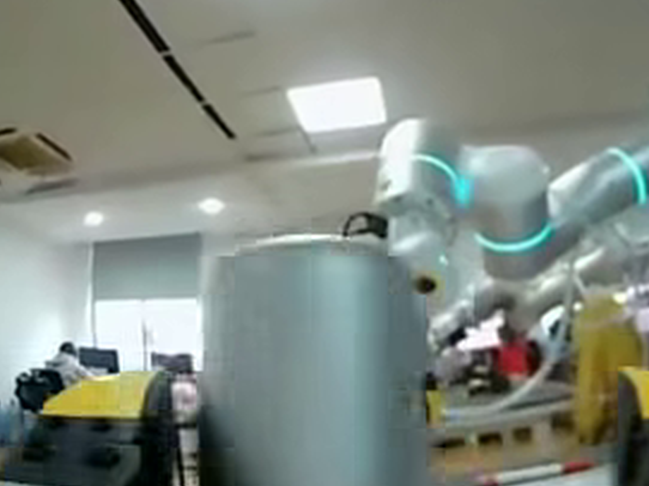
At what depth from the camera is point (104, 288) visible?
5598mm

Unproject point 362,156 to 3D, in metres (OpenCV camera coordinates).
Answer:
(0.314, -0.710, 4.142)

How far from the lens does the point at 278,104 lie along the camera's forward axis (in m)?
3.345

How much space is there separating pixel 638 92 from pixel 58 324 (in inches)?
243.11

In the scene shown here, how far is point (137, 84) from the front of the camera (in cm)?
296.2

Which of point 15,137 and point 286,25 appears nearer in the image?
point 286,25

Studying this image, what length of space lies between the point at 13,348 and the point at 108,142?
8.527 ft

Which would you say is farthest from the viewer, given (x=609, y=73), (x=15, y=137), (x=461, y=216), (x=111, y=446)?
(x=15, y=137)

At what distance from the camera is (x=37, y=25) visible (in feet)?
7.445

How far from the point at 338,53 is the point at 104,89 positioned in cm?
153.9

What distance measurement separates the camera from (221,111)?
337.8cm

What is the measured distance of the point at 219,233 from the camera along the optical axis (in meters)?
5.592

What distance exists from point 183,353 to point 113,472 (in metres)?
5.596

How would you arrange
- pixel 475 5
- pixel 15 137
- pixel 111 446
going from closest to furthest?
pixel 111 446 → pixel 475 5 → pixel 15 137

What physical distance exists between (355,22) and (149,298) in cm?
407.8

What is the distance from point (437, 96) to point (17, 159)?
3491mm

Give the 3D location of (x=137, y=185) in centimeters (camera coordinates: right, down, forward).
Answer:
(-170.2, -46.5, 437.0)

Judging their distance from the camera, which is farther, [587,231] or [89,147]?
[89,147]

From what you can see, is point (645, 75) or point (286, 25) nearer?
point (286, 25)

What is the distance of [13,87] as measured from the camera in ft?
9.121

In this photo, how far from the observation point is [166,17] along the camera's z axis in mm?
2380

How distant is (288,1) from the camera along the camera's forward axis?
2353 mm

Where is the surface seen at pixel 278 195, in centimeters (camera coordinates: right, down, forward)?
(-43.0, -44.2, 476.0)
